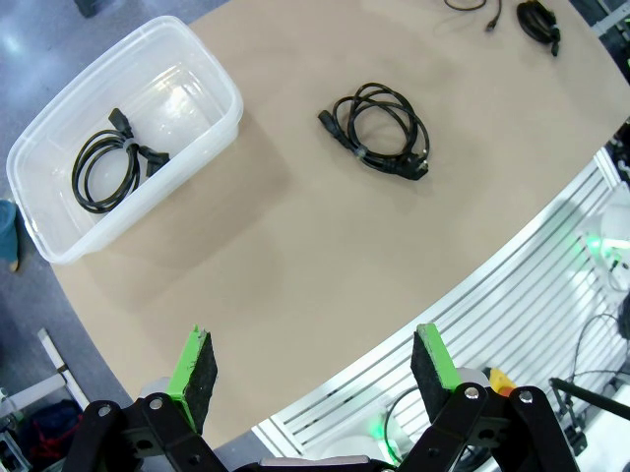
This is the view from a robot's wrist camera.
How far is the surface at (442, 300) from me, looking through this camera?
~0.641 meters
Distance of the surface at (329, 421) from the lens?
~0.627 meters
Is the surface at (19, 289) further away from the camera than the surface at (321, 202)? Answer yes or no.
Yes
